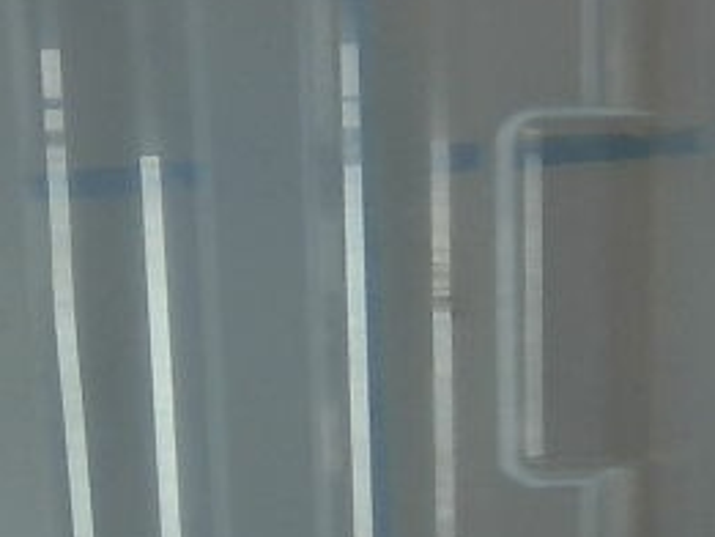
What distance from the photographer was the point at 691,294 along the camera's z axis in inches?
19.46

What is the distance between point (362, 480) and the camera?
0.489 metres

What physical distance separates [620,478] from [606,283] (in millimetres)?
78

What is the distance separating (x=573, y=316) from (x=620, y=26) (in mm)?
109

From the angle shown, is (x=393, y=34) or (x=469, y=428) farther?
(x=469, y=428)

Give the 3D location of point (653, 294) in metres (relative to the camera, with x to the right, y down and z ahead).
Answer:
(0.111, 0.010, 0.492)

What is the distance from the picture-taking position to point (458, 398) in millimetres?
489

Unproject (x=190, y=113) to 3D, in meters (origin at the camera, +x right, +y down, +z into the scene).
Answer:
(-0.060, -0.056, 0.453)

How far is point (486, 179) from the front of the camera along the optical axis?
47.4 cm

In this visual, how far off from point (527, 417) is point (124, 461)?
0.505 feet

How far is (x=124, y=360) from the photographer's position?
467 millimetres

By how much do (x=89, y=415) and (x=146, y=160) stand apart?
3.84 inches

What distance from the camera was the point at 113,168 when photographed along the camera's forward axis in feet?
1.487

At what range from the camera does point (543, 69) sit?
470mm

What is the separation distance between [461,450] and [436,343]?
44 mm

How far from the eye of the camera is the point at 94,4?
44.2 centimetres

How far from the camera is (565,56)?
470mm

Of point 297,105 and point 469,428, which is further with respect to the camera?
point 469,428

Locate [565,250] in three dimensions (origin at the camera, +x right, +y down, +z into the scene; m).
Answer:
(0.077, -0.007, 0.484)
